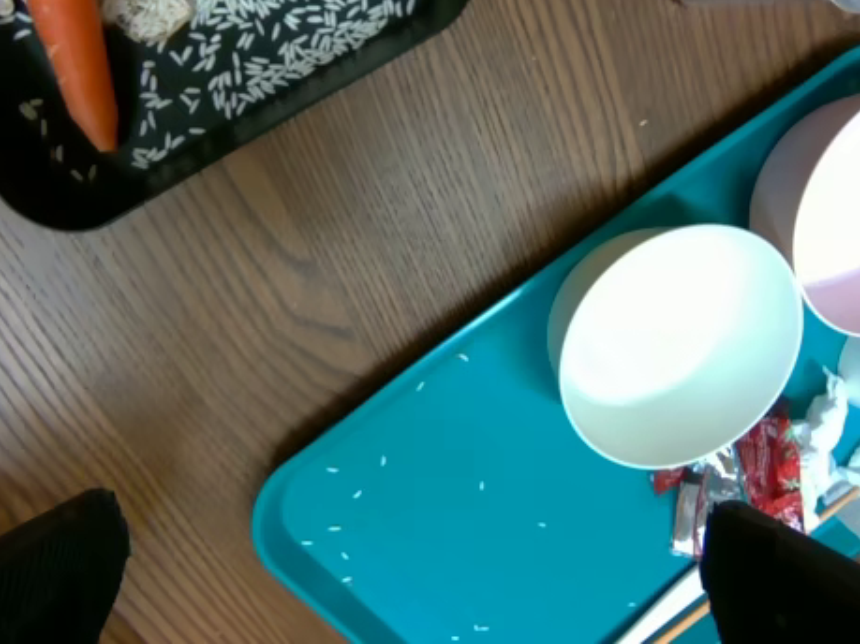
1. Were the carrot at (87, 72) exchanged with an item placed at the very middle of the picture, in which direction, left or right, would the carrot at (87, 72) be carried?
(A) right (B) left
A
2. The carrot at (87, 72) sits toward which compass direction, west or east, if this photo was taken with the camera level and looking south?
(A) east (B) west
A
